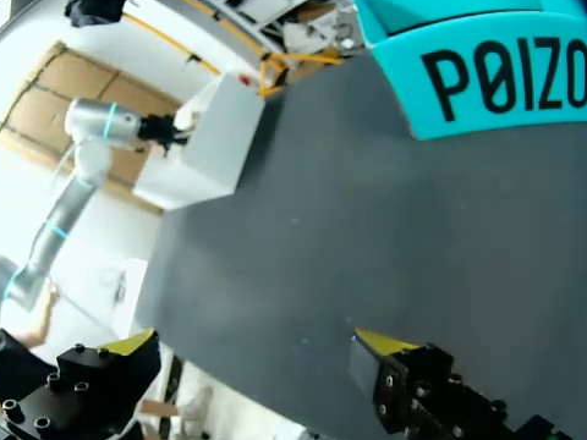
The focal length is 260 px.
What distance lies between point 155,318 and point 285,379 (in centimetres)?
46.3

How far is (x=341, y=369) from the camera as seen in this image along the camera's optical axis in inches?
10.06

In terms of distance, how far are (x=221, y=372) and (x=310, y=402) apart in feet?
0.590

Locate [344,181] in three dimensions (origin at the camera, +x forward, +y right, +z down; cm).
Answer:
(37.5, 7.5, -5.7)

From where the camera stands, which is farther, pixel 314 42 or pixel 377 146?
pixel 314 42

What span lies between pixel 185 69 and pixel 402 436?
7.823 feet

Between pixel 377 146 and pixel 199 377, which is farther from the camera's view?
pixel 199 377

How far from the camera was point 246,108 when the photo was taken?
604mm

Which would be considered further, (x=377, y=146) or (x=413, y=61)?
(x=377, y=146)

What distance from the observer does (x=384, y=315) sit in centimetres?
25.7

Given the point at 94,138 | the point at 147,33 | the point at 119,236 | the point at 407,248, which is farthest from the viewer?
the point at 147,33

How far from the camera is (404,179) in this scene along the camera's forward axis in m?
0.311

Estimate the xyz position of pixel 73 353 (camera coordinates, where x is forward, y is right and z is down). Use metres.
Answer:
(0.054, -0.072, 0.044)

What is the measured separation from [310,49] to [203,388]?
296.6 centimetres

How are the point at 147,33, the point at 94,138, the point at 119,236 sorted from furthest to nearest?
1. the point at 147,33
2. the point at 119,236
3. the point at 94,138

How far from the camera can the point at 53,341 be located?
88.8 centimetres

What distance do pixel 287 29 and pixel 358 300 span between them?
256.9 cm

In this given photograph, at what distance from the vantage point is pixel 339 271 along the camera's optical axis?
318mm

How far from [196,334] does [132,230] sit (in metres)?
1.262

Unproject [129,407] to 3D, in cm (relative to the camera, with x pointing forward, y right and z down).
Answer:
(5.9, -5.6, 6.6)

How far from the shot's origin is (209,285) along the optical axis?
1.572 ft

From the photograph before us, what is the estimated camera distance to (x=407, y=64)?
21.5 centimetres

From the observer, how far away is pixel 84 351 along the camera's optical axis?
5.9 centimetres
